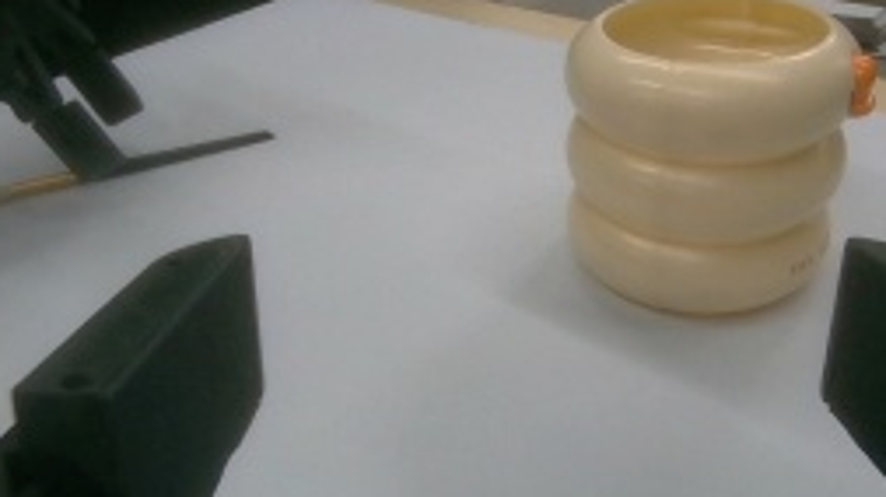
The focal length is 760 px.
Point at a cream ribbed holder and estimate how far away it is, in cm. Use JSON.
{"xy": [716, 75], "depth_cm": 23.7}
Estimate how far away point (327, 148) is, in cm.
43.0
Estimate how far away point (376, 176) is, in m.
0.398
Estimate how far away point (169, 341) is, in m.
0.074
